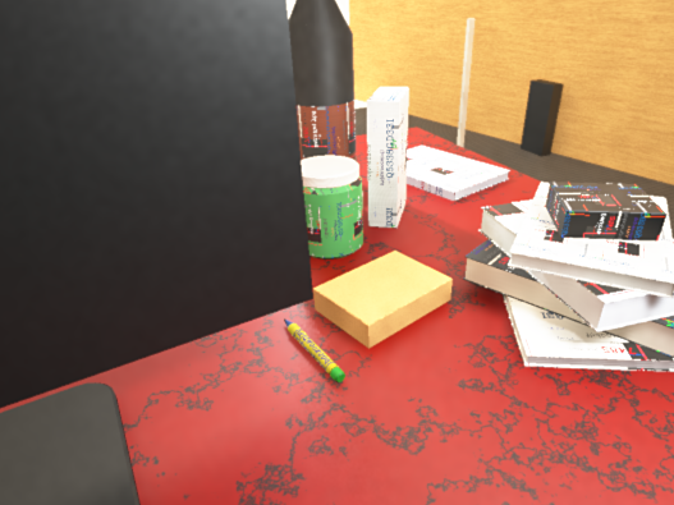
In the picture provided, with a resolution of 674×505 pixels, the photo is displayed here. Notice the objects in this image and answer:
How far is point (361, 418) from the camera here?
0.352m

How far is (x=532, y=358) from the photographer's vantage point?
38.8 centimetres

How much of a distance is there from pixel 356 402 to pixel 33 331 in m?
0.221

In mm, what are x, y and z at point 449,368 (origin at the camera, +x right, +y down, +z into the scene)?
(96, 99, 393)

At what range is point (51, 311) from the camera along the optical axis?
26.9 cm

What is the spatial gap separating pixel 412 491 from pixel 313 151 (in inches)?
17.49

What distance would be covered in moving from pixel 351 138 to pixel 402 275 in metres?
0.241

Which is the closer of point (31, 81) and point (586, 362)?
point (31, 81)

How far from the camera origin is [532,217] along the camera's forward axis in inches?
17.87

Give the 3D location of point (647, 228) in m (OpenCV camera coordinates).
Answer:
(0.269, -0.021, 0.396)

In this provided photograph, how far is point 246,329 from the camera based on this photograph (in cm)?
45.7

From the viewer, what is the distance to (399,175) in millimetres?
616

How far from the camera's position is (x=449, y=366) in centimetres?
39.6

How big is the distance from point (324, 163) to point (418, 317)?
21.9cm

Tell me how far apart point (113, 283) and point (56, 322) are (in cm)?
3.7

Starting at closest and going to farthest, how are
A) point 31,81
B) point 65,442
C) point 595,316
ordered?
point 31,81
point 65,442
point 595,316

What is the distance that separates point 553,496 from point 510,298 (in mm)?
206

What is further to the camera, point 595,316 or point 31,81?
point 595,316

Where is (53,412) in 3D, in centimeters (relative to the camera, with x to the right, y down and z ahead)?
(-21.6, 12.2, 36.3)

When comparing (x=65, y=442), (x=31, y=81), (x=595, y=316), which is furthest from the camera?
(x=595, y=316)

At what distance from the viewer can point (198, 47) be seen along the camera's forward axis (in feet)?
0.827

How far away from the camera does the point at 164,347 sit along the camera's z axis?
312 millimetres
